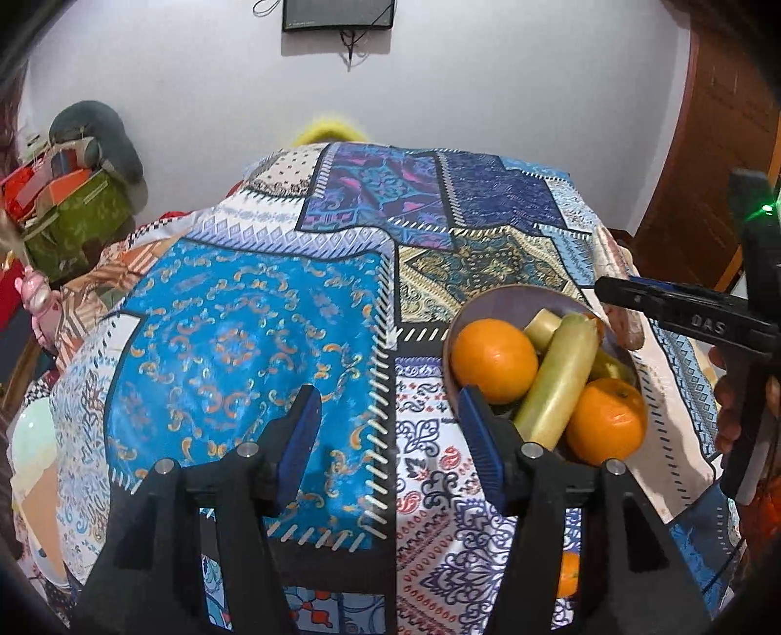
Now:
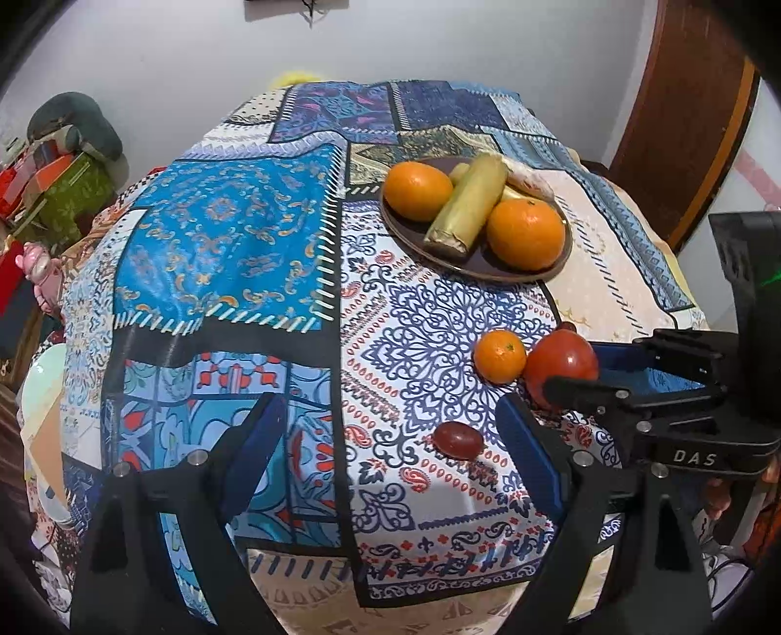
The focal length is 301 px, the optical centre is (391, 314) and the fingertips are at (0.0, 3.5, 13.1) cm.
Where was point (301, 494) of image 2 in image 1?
out of view
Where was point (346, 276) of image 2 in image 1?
[402, 483]
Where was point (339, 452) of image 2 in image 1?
out of view
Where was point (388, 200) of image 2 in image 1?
[456, 370]
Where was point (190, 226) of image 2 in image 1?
[195, 370]
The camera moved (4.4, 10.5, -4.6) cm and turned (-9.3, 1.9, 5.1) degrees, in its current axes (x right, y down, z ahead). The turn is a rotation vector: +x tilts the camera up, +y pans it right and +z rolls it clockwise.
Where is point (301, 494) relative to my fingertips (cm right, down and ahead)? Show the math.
In image 1: out of view, so can't triangulate
Depth ≈ 12.6 cm
Right of the camera ≈ -4.5 cm
Down from the camera ≈ 9.0 cm
From the fingertips = (right, down, depth) - fingertips = (-4.5, 9.0, 12.6) - (0.0, 3.5, 13.1) = (-4.5, 5.5, -0.5) cm
If I closed now, would that point be between the fingertips? no
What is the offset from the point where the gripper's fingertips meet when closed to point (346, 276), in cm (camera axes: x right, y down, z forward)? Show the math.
In image 1: (402, 483)
Lens distortion: too large to triangulate
Depth ≈ 22.7 cm
Right of the camera ≈ -3.5 cm
Down from the camera ≈ -3.0 cm
From the fingertips = (right, down, depth) - fingertips = (-3.5, -3.0, 22.7) - (0.0, 3.5, 13.1) = (-3.5, -6.5, 9.6) cm
If I closed now, would that point be between the fingertips? no
